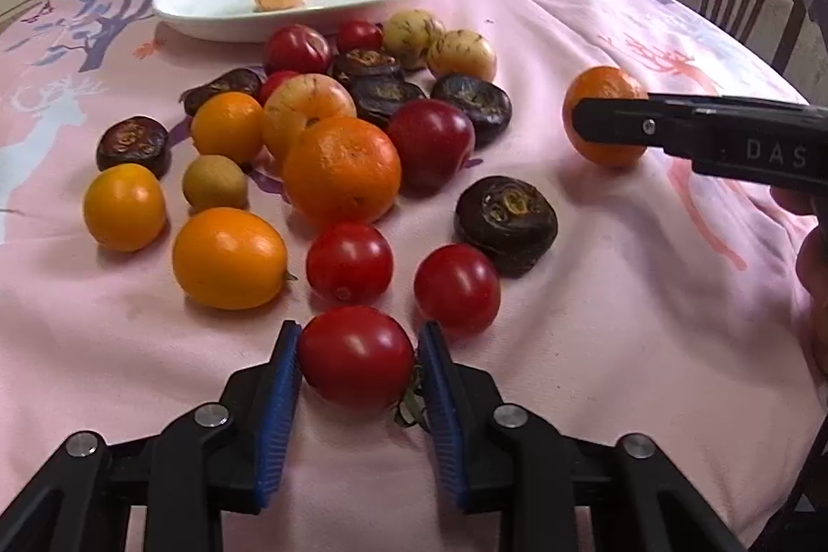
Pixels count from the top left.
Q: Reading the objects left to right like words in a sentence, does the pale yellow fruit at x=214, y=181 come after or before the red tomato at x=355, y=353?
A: Before
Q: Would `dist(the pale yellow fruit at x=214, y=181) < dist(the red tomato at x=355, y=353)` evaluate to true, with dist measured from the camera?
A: No
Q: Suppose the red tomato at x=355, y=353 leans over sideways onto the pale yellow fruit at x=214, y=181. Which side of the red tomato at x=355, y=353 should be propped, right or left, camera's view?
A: Left
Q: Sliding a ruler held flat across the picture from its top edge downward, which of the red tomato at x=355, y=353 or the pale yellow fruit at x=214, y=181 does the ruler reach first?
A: The pale yellow fruit
